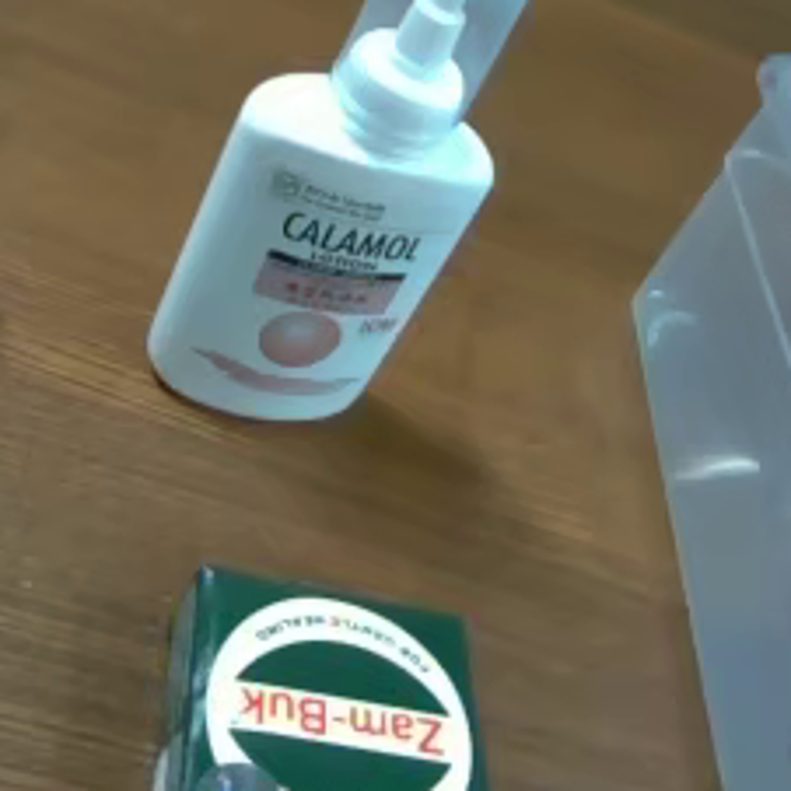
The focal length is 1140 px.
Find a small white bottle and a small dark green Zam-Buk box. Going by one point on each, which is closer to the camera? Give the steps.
Small white bottle: at (351, 180), depth ≈ 25.1 cm
Small dark green Zam-Buk box: at (320, 768), depth ≈ 22.0 cm
Comparison: 22.0 < 25.1
Closer to the camera: small dark green Zam-Buk box
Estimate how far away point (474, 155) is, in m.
0.261
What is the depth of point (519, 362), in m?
0.367
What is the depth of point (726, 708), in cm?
28.7
